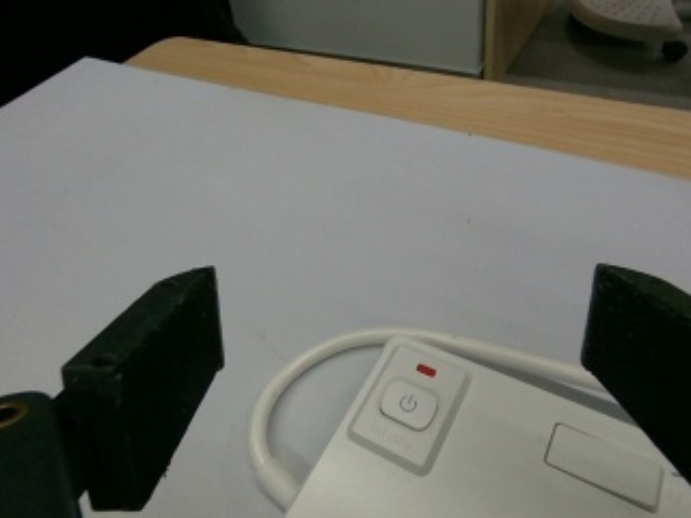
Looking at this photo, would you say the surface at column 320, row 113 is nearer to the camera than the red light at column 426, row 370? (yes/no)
no
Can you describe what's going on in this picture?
Two black gripper fingers reach over a table with a pale sheet on top. A white electrical device with a cord lies near the bottom of the view, partly cut off. Behind the table there is a dark area on the left and part of a light-coloured object on the floor at the right.
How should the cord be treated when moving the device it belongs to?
Don't pull or sharply bend it.
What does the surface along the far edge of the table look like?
It has a light brown wood grain look.
